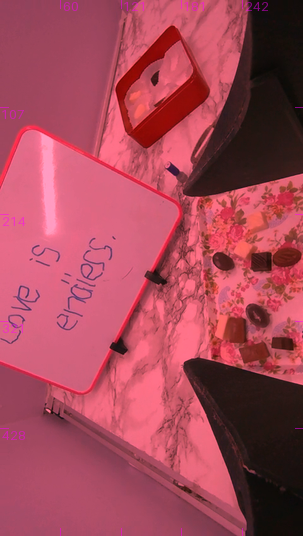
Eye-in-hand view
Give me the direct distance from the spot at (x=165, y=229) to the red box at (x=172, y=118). Roughly 10.0 in.
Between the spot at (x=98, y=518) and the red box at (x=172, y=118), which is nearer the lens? The spot at (x=98, y=518).
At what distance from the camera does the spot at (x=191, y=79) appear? Roughly 19.8 in.
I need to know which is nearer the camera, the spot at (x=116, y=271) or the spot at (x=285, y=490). The spot at (x=285, y=490).
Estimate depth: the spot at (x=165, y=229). Roughly 19.1 in.
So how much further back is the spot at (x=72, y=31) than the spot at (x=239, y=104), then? Roughly 25.2 in.
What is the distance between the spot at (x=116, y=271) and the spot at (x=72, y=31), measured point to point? Roughly 26.8 in.
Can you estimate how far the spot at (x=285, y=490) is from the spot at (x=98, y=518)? Roughly 18.2 in.
